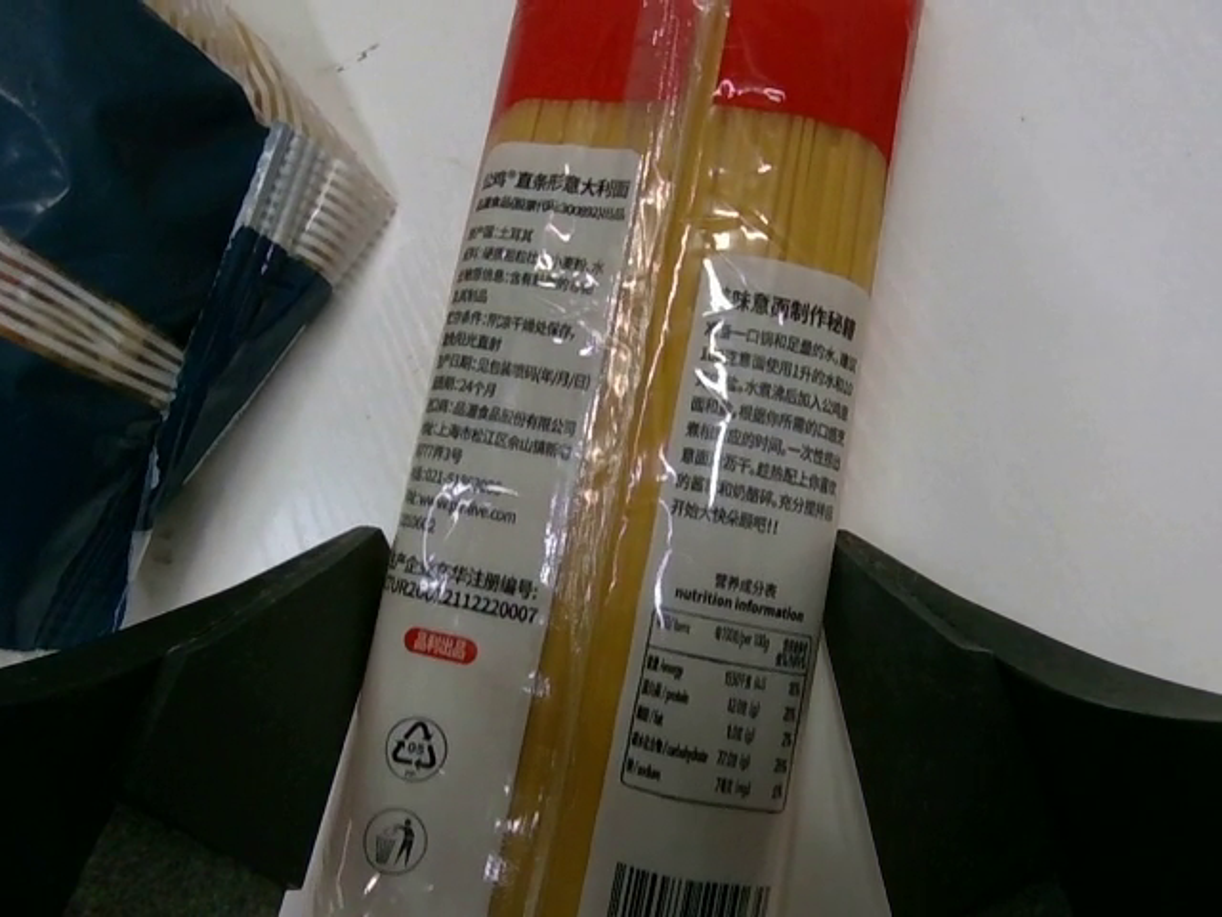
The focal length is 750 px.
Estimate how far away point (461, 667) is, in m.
0.127
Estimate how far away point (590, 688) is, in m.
0.125
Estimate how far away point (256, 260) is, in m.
0.143
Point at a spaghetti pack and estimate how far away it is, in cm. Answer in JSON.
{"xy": [587, 682], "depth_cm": 12.5}
